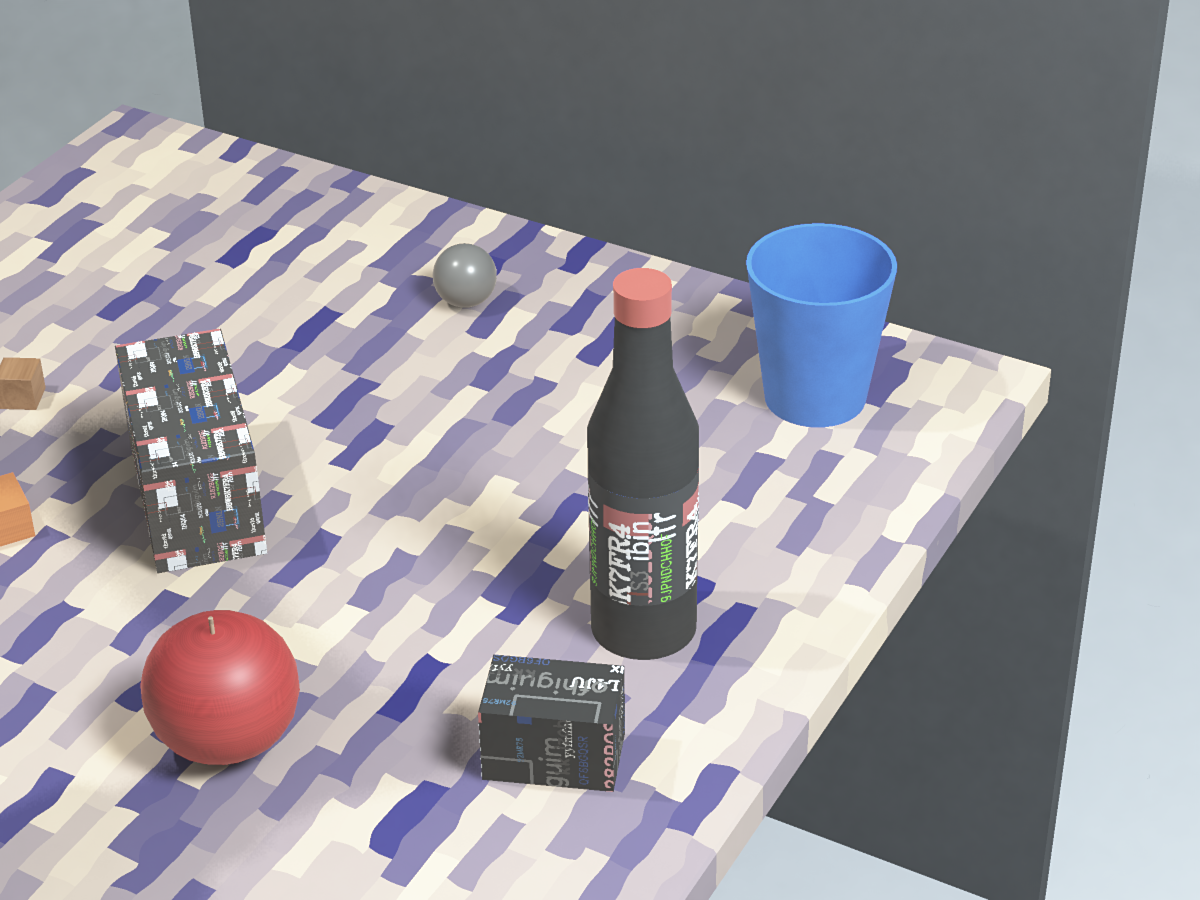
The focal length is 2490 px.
Prompt: quick q: the ball located at [464, 275] farther from cam than the bottle located at [643, 483]? Write 1 for yes and 0 for no.
Response: 1

Prompt: quick q: the box located at [552, 722] farther from cam than the cube located at [21, 383]? Write 1 for yes and 0 for no.
Response: 0

Prompt: quick q: point [702, 618] farther from cam than point [681, 160]? Write 1 for yes and 0 for no.
Response: 0

Prompt: quick q: point [1056, 413] farther from cam than point [260, 891]? Write 1 for yes and 0 for no.
Response: 1

